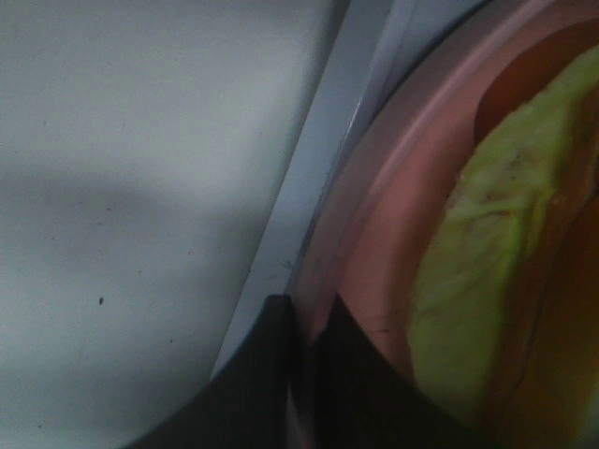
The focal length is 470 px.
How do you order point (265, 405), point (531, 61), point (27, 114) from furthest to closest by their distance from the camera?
point (27, 114), point (531, 61), point (265, 405)

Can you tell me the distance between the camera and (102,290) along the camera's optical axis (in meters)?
0.174

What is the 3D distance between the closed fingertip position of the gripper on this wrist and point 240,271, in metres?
0.083

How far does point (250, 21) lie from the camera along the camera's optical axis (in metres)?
0.180

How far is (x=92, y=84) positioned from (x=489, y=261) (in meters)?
0.137

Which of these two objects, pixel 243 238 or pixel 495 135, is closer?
pixel 495 135

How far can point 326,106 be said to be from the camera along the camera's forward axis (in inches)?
6.51

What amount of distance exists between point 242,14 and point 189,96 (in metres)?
0.037

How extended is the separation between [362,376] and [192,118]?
12.7 cm

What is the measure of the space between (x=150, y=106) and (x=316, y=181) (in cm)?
6.7

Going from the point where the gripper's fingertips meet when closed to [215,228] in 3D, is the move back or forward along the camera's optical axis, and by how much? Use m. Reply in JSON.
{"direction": "forward", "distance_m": 0.070}

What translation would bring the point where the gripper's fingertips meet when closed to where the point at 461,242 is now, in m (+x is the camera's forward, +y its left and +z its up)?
(0.000, -0.042, 0.022)

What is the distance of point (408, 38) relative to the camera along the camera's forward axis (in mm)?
156

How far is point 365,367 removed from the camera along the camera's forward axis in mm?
82

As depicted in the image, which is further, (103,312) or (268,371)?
(103,312)

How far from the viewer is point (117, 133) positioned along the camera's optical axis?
166mm

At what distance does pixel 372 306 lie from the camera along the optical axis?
12.7 cm

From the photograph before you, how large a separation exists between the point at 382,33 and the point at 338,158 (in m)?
0.043

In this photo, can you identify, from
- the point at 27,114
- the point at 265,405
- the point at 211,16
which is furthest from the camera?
the point at 211,16

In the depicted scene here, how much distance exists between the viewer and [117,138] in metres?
0.166

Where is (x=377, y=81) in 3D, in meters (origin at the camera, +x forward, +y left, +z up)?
(0.153, -0.025, 0.041)

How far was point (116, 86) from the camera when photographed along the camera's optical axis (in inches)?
6.40

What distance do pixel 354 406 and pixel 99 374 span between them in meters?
0.143

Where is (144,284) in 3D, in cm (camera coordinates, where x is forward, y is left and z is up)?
(18.1, 6.0, -3.0)

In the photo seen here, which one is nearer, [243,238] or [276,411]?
[276,411]

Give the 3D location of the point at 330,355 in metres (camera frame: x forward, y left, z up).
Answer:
(0.088, -0.006, -0.028)

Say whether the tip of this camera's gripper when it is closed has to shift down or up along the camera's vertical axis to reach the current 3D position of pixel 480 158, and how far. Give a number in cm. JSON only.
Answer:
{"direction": "up", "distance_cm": 4.3}
